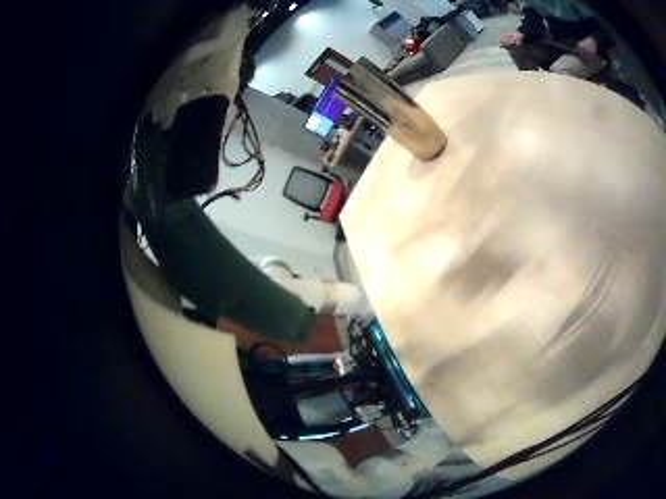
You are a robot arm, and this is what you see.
the depth at the spot at (510, 250)? I need it in centimeters. Leave out the unit. 20
Could you estimate how far the spot at (309, 346) is from the camera? I need it in centimeters. Leave out the unit. 113
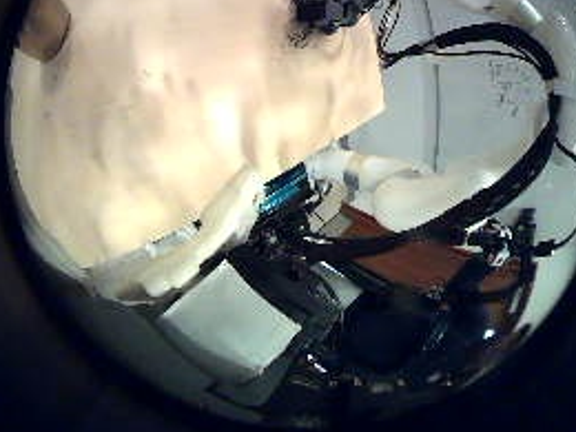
the depth at the spot at (247, 98)? I need it in centimeters. Leave out the unit. 25
Could you estimate how far the spot at (399, 103) is from the camera? I need it in centimeters. Leave out the unit. 77
